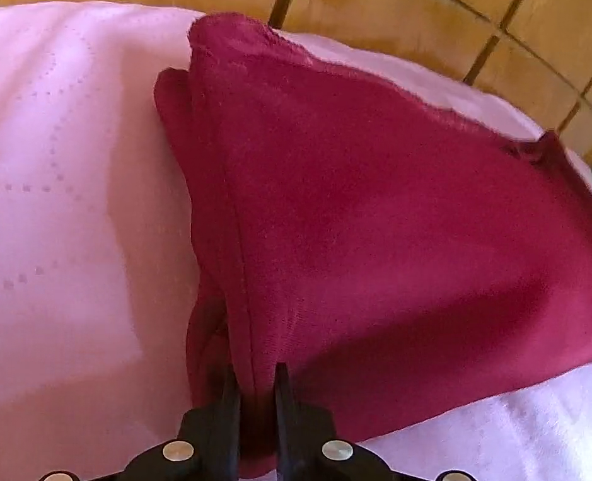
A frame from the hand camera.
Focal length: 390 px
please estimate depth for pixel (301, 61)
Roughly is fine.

26 centimeters

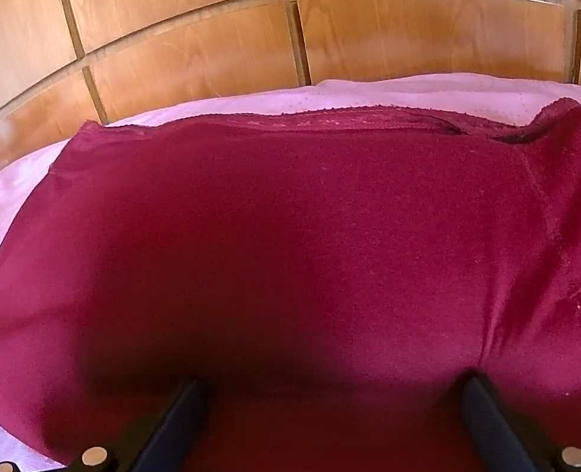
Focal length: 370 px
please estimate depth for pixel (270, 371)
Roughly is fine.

11 centimeters

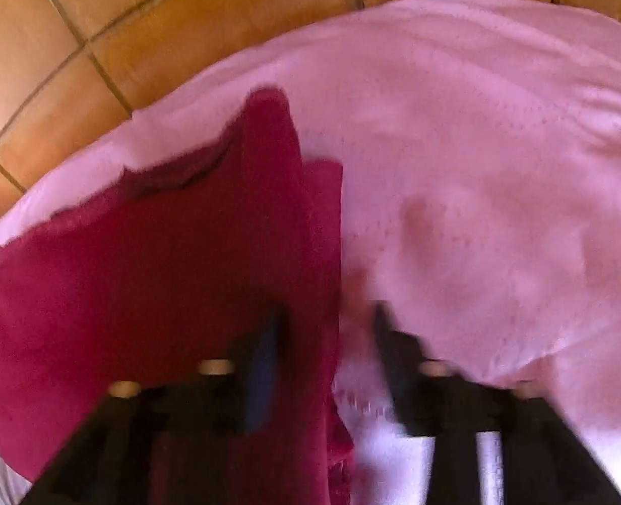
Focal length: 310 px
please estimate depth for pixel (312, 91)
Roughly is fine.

25 centimeters

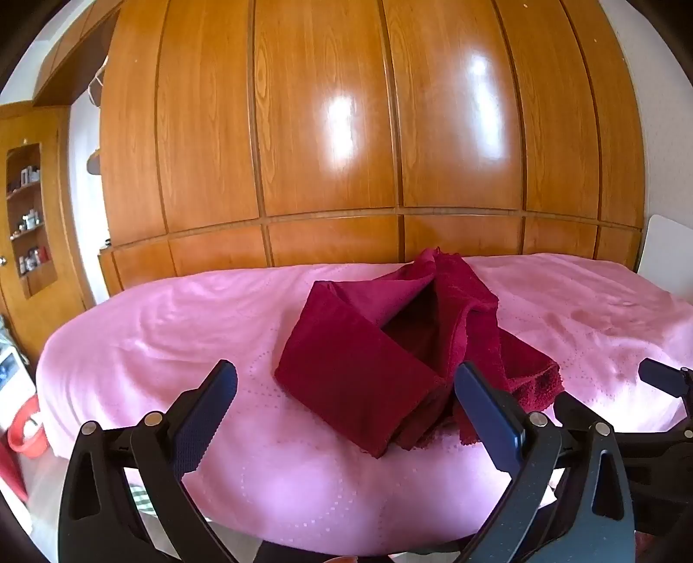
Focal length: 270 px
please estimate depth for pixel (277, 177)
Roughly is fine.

66 centimeters

